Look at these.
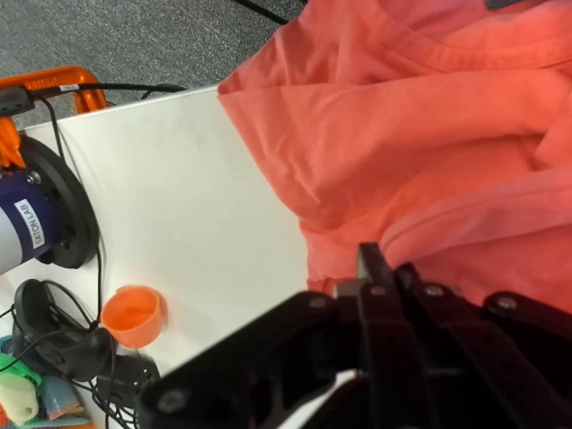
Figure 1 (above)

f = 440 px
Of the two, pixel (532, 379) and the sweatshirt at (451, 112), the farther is the sweatshirt at (451, 112).
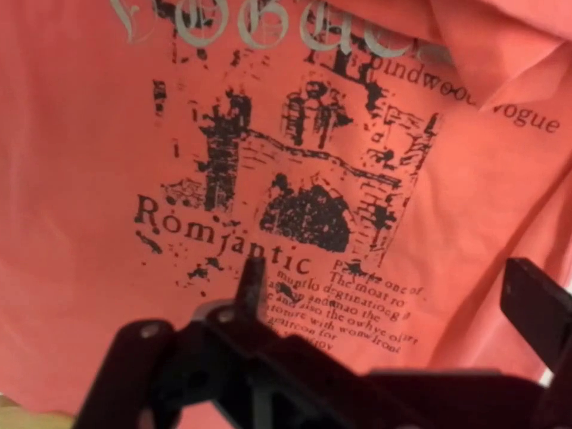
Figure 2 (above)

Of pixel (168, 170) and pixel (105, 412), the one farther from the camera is pixel (168, 170).
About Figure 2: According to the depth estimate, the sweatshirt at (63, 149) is 22.9 centimetres from the camera.
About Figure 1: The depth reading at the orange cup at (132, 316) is 48.6 centimetres.
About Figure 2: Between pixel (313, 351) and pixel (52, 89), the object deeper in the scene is pixel (52, 89).
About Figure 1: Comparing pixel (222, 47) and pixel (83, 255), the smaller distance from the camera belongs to pixel (83, 255).
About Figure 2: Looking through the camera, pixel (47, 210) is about 25.3 centimetres away.
